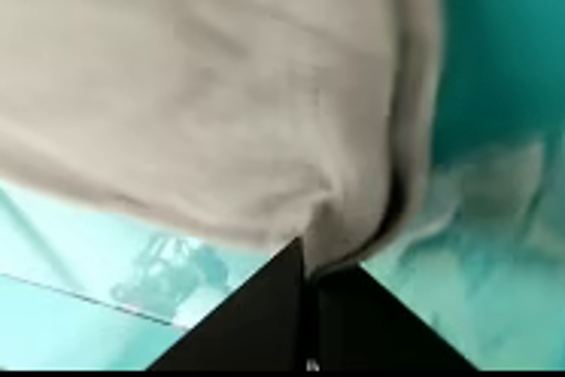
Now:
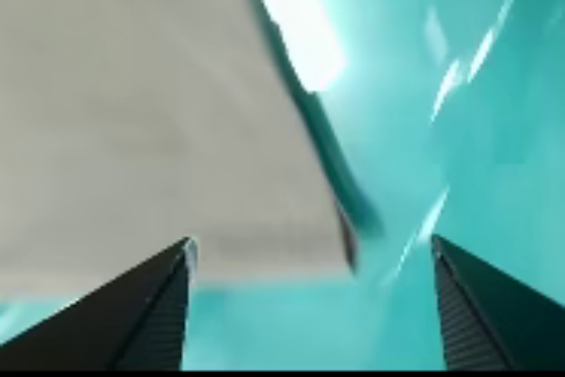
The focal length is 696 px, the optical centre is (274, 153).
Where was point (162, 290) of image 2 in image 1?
on the gripper
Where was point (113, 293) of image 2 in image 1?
on the gripper
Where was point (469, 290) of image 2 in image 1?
on the gripper
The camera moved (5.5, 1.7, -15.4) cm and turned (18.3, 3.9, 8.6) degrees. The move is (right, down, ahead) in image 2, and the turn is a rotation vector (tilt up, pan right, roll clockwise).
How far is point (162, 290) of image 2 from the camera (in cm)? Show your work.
Same point in image 1: it moves with the camera, so can't triangulate
Estimated depth ≈ 14.1 cm
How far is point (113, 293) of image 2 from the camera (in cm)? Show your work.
Same point in image 1: it moves with the camera, so can't triangulate
Estimated depth ≈ 13.2 cm
